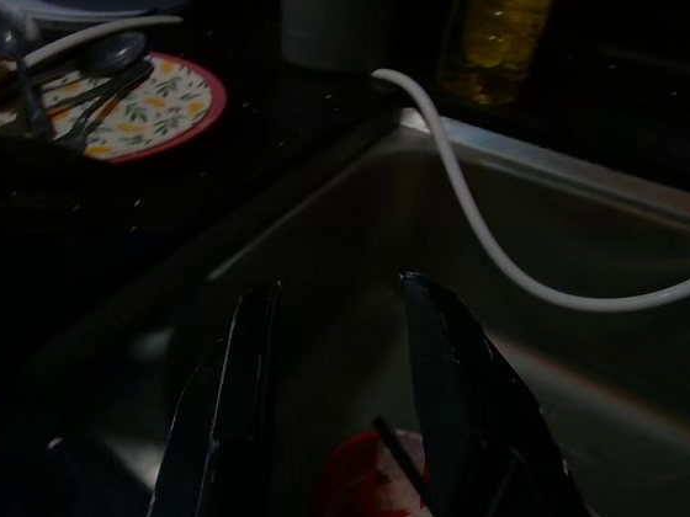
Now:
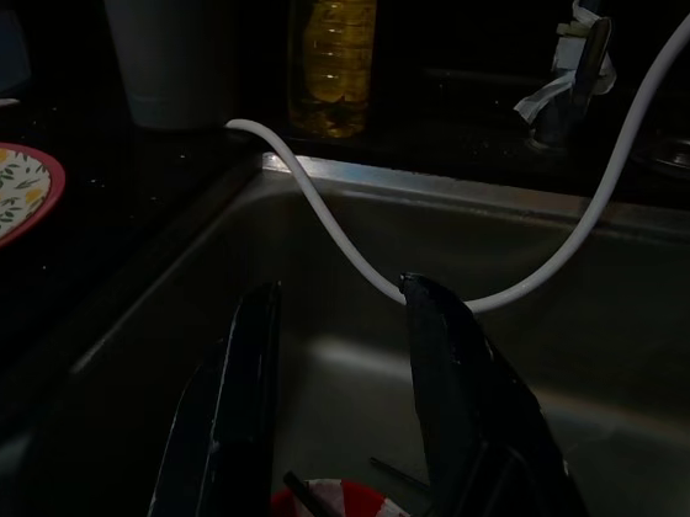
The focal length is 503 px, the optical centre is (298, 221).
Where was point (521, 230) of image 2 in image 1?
[674, 236]
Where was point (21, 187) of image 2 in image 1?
[184, 99]
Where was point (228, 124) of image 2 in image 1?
[375, 73]
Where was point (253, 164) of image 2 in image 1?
[392, 118]
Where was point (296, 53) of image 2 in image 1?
[461, 10]
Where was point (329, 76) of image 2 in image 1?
[491, 38]
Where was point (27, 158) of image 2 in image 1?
[191, 73]
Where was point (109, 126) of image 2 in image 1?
[260, 56]
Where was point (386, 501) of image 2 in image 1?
hidden
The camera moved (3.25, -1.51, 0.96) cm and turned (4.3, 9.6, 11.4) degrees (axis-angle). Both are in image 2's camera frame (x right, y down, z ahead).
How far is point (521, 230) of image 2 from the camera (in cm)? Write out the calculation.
Match in image 1: (674, 236)
Lens distortion: small
Without the rotation = (674, 236) rotated by (-4.3, -9.6, -11.4) degrees = (556, 211)
Parallax in x = 556 - 521 = 35 px
Pixels from centre = 556 - 298 = 258 px
Depth = (focal length * move right - pixels from centre * move ahead) / parallax = (503 * 3.25 - 258 * 0.96) / 35 = (1634.75 - 247.68) / 35 = 1387.07 / 35 = 39.6 cm
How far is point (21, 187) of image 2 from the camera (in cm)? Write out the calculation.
Match in image 1: (184, 99)
Lens distortion: small
Without the rotation = (184, 99) rotated by (-4.3, -9.6, -11.4) degrees = (74, 167)
Parallax in x = 74 - 21 = 53 px
Pixels from centre = 74 - 298 = -224 px
Depth = (focal length * move right - pixels from centre * move ahead) / parallax = (503 * 3.25 - (-224) * 0.96) / 53 = (1634.75 - (-215.04)) / 53 = 1849.79 / 53 = 34.9 cm
